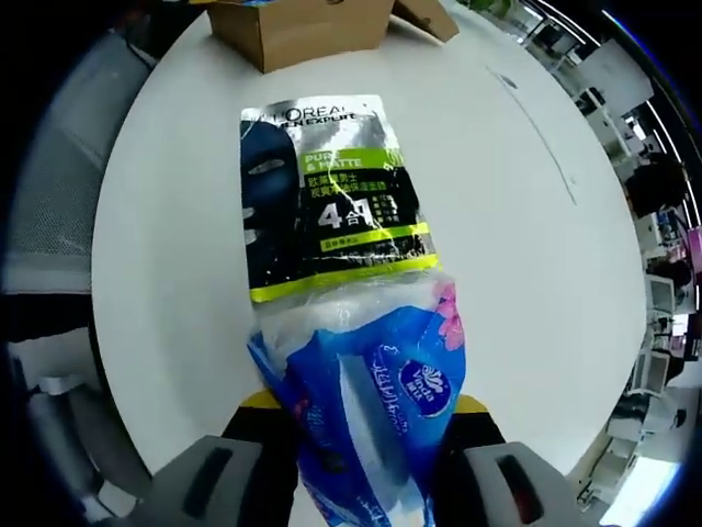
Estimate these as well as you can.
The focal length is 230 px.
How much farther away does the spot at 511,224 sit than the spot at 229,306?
4.8 cm
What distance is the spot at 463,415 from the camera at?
7.2 cm
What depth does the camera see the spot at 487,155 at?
18.1 cm
